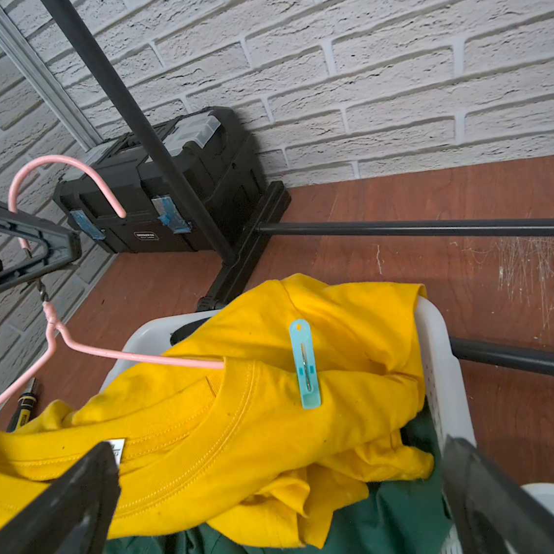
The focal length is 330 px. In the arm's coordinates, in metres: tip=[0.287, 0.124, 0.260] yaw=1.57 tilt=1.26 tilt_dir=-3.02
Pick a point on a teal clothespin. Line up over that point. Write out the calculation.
Teal clothespin: at (300, 332)
Going straight down, the gripper lands at: (386, 550)
Offset right in the image ≈ -0.025 m
Offset up in the image ≈ 0.109 m
Image right, in the arm's axes = (cos(yaw), sin(yaw)) = (cos(1.57), sin(1.57)) = (0.001, 1.000)
Image up, in the arm's axes = (-sin(yaw), cos(yaw)) = (-1.000, 0.001)
Move = offset right * image right + offset up * image up = -0.025 * (0.001, 1.000) + 0.109 * (-1.000, 0.001) = (-0.109, -0.025) m
New position = tip + move = (0.287, 0.124) + (-0.109, -0.025) = (0.178, 0.099) m
Length of the move = sqrt((-0.109)^2 + (-0.025)^2) = 0.112 m
Lined up to begin with (within 0.02 m)? 0.112 >= 0.02, so no
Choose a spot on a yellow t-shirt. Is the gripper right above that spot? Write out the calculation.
Yellow t-shirt: at (248, 463)
Going straight down, the gripper lands at: (386, 550)
Offset right in the image ≈ -0.069 m
Offset up in the image ≈ 0.037 m
Image right, in the arm's axes = (cos(yaw), sin(yaw)) = (cos(1.57), sin(1.57)) = (0.001, 1.000)
Image up, in the arm's axes = (-sin(yaw), cos(yaw)) = (-1.000, 0.001)
Move = offset right * image right + offset up * image up = -0.069 * (0.001, 1.000) + 0.037 * (-1.000, 0.001) = (-0.037, -0.069) m
New position = tip + move = (0.287, 0.124) + (-0.037, -0.069) = (0.250, 0.055) m
Length of the move = sqrt((-0.037)^2 + (-0.069)^2) = 0.078 m
Lined up (within 0.02 m)? 0.078 >= 0.02, so no
